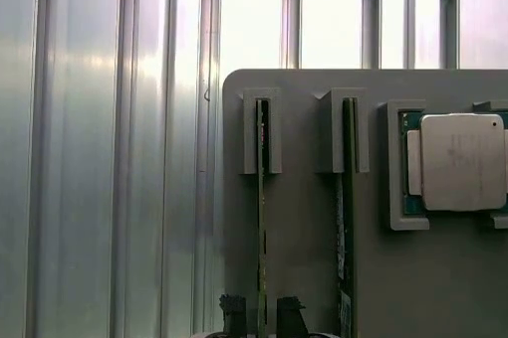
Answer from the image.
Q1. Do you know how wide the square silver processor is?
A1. 3.8 centimetres.

